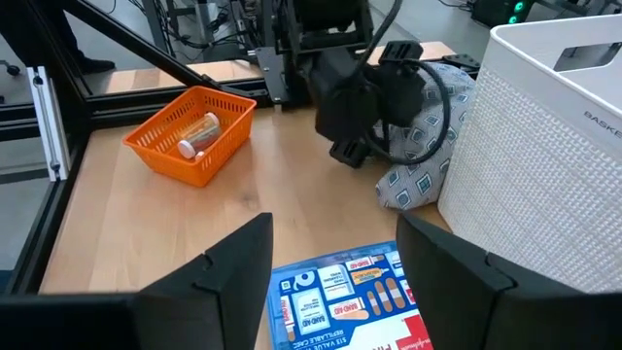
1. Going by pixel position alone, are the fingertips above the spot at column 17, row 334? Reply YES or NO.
YES
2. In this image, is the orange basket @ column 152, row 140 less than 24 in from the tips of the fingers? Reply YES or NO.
YES
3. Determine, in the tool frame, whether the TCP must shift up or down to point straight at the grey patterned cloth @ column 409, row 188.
down
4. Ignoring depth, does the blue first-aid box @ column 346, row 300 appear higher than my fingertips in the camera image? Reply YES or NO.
NO
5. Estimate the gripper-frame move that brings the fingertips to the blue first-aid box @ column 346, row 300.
0.8 in right / 5.7 in down / 4.9 in forward
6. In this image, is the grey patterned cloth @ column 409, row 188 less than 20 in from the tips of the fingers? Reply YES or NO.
YES
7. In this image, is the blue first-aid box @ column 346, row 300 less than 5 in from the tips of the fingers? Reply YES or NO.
NO
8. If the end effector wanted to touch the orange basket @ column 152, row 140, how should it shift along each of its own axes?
8.9 in left / 2.0 in down / 12.6 in forward
